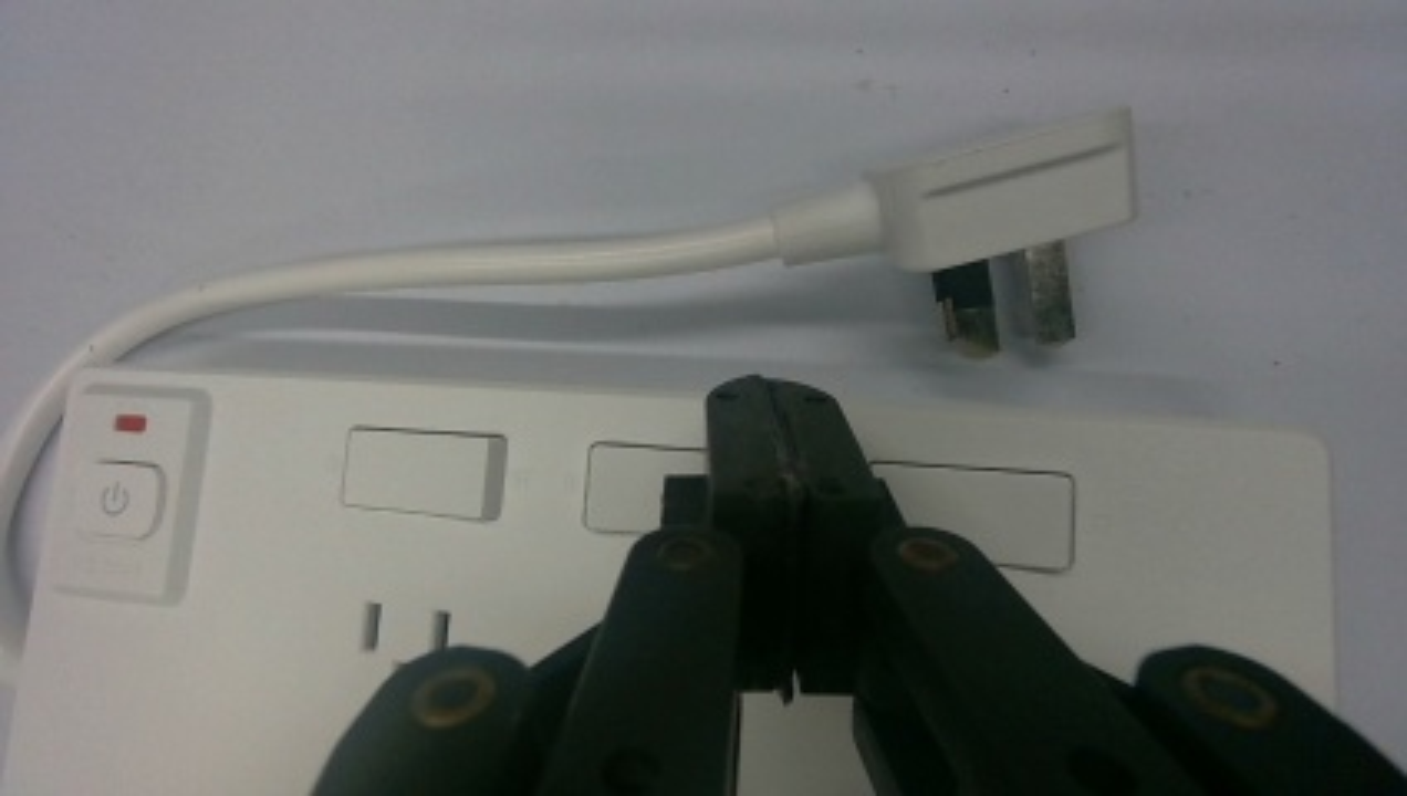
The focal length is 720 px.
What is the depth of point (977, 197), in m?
0.100
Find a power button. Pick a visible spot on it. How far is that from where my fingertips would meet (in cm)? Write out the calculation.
Where the fingertips would meet: pixel (759, 439), depth ≈ 11.2 cm
Power button: pixel (121, 485), depth ≈ 12.9 cm
Ahead = object depth - fingertip depth = 12.9 - 11.2 = 1.7 cm
Right of the fingertips ≈ -11.4 cm
Down from the fingertips ≈ 1.0 cm
Total distance = √(ahead² + right² + down²) = √(1.7² + (-11.4)² + 1.0²) = 11.6 cm
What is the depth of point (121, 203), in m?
0.169
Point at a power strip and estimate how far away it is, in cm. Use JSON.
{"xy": [313, 525], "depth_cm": 12.3}
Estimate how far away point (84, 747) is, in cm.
12.8
